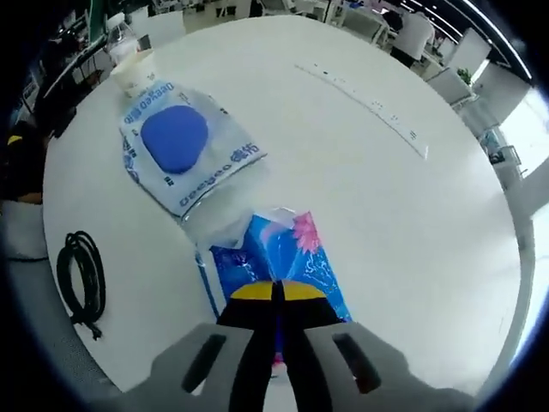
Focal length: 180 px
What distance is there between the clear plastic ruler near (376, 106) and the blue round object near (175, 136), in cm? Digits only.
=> 31.5
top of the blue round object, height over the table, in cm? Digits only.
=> 1.6
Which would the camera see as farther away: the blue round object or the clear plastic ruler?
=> clear plastic ruler
